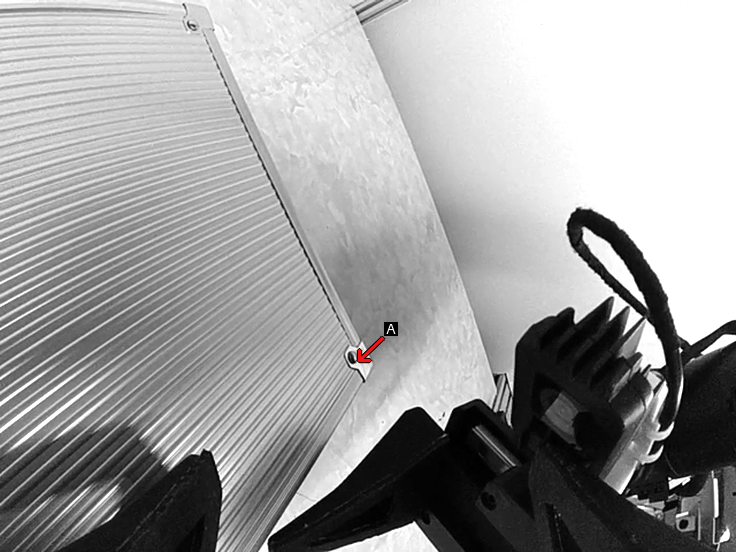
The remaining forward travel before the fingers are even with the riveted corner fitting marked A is 95 millimeters.
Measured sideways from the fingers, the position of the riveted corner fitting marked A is 6 millimeters to the left.
